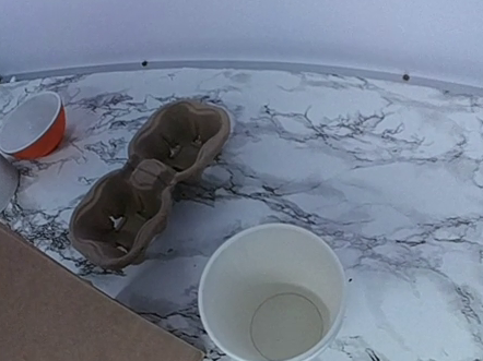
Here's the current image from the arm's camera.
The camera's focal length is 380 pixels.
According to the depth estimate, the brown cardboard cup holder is forty-two centimetres from the camera.
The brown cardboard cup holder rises five centimetres from the tabletop.
